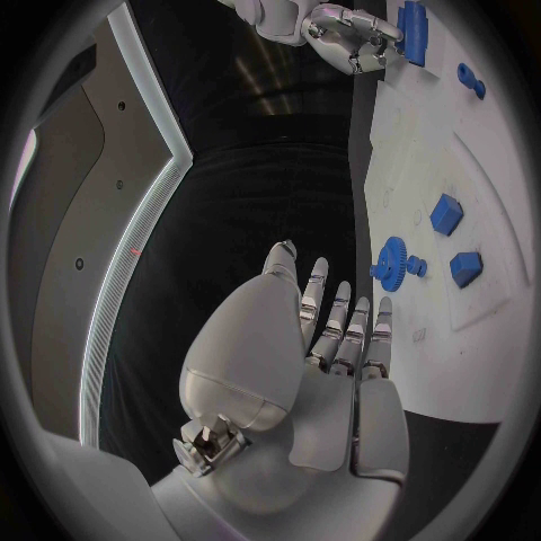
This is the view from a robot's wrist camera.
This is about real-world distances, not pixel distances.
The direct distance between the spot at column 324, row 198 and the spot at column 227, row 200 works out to 644 mm.
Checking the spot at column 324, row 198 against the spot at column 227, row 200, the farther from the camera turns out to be the spot at column 227, row 200.
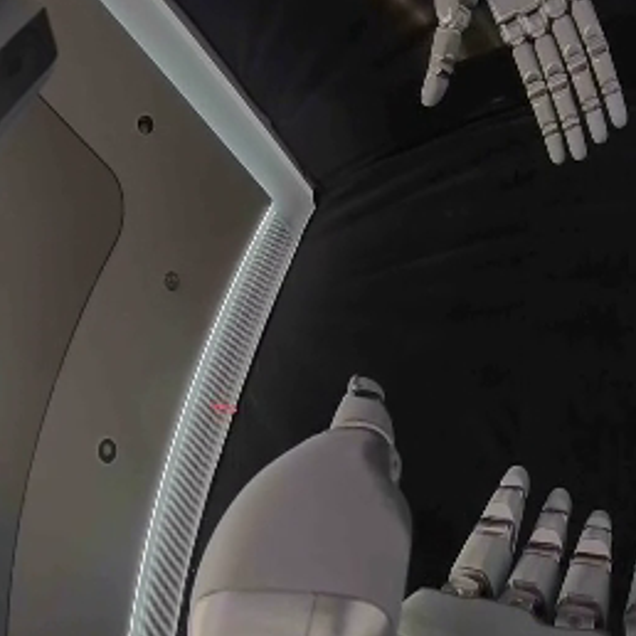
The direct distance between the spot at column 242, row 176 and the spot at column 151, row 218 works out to 483 mm.
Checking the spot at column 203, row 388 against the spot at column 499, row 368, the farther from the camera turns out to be the spot at column 203, row 388.
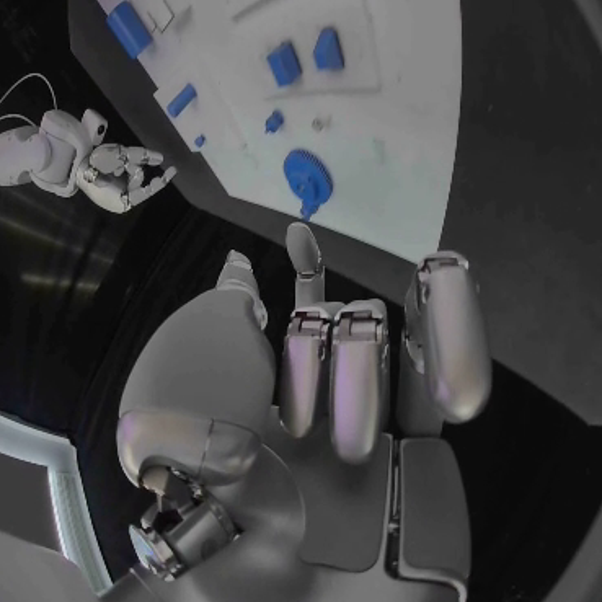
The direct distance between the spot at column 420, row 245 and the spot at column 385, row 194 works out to 58 mm.
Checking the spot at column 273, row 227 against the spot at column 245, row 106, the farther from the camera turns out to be the spot at column 273, row 227.
